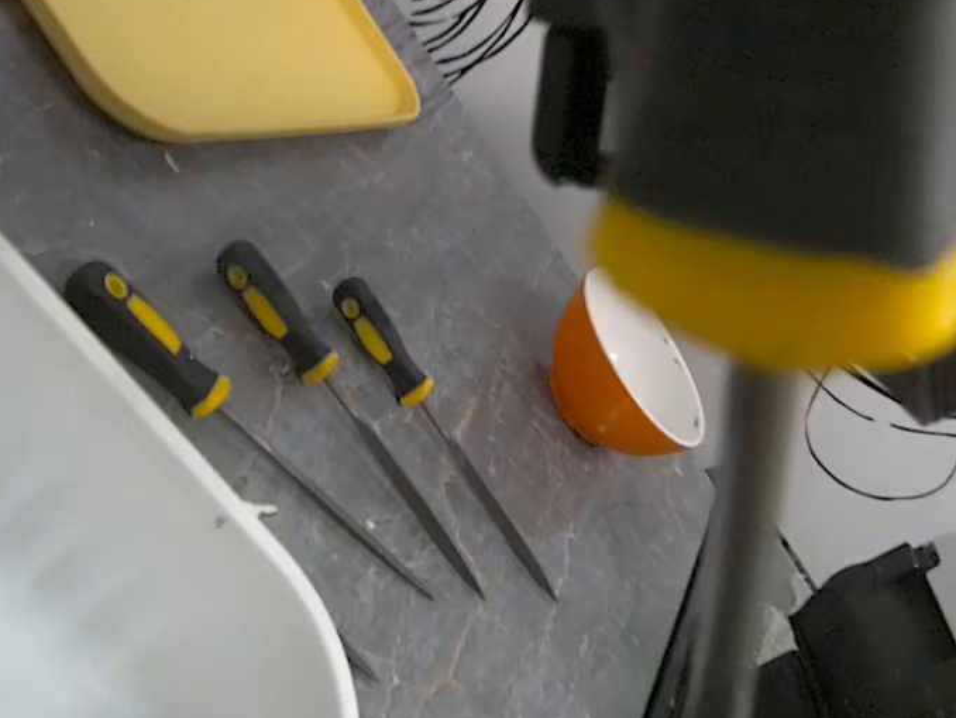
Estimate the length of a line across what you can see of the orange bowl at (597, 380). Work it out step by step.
Real span ≈ 9.9 cm
Edge pixels: (575, 292), (656, 454)
Apparent span = sqrt((656 - 575)^2 + (454 - 292)^2) = 181 px
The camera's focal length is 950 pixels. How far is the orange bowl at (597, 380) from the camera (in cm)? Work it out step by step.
Distance = focal length * real span / apparent span = 950 * 9.9 / 181 = 52.0 cm
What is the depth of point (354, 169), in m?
0.519
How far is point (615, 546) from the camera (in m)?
0.536
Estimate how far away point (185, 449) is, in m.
0.245
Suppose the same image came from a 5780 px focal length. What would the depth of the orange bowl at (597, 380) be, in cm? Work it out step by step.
Distance = focal length * real span / apparent span = 5780 * 9.9 / 181 = 316.1 cm
